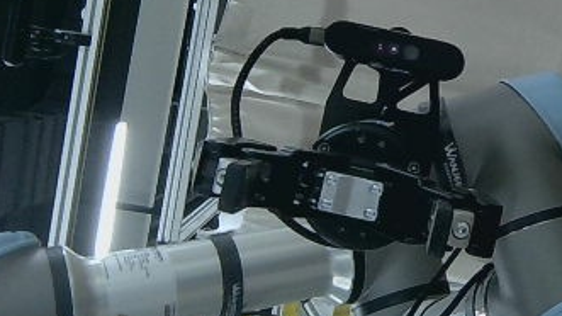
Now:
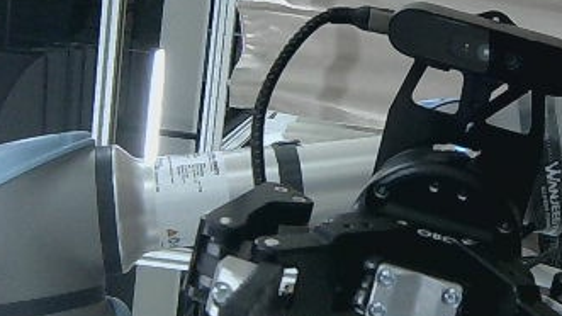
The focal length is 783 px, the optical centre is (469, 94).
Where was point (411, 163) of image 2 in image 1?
moved
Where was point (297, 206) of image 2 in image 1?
moved
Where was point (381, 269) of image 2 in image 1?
moved
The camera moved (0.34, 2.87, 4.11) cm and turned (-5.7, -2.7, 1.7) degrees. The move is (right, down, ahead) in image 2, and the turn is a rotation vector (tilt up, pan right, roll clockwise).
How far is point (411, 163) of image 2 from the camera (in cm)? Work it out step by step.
Match in image 1: it moved, so can't triangulate
Estimated depth ≈ 33.0 cm
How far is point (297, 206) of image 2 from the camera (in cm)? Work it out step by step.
Match in image 1: it moved, so can't triangulate
Estimated depth ≈ 29.9 cm
